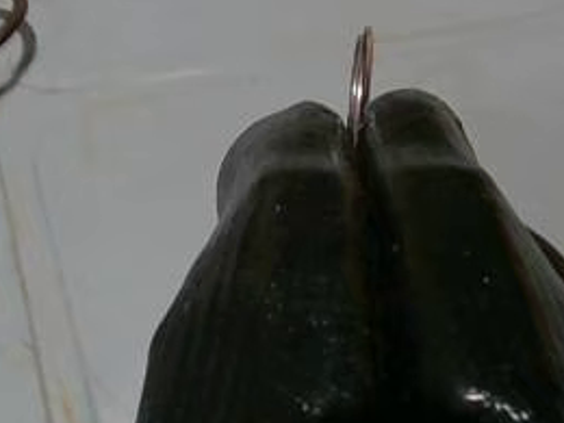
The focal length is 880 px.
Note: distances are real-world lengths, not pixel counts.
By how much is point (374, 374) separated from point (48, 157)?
8.8cm

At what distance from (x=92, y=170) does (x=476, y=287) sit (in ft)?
0.274

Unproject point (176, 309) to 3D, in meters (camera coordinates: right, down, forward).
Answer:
(-0.009, 0.008, 0.075)

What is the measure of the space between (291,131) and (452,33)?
0.220 ft

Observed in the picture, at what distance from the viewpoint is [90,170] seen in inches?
5.31

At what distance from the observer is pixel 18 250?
4.95 inches

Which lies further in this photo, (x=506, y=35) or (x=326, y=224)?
(x=506, y=35)

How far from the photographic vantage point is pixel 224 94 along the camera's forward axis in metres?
0.144

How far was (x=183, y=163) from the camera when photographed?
0.135 meters

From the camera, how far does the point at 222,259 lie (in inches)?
2.81

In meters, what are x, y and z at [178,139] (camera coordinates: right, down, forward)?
(-0.016, -0.011, 0.138)

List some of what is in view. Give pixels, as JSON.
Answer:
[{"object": "thin metal key ring", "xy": [359, 77]}]

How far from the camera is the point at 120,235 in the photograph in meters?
0.127

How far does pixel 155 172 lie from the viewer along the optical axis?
13.4cm

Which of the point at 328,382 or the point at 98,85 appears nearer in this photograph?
the point at 328,382

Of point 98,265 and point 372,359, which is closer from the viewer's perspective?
point 372,359

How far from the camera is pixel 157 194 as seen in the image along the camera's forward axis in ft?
0.430
